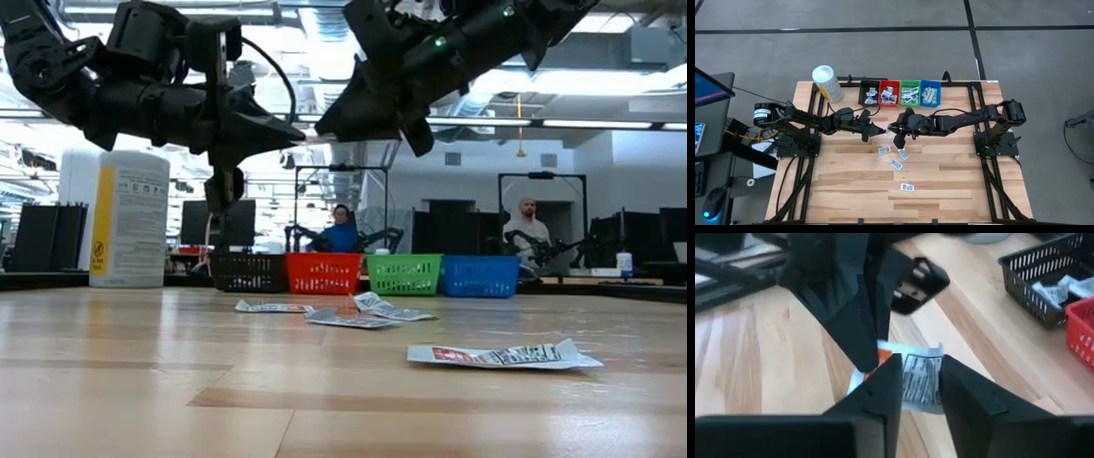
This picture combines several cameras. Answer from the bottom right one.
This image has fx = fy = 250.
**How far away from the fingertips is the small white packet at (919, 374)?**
Around 0.6 cm

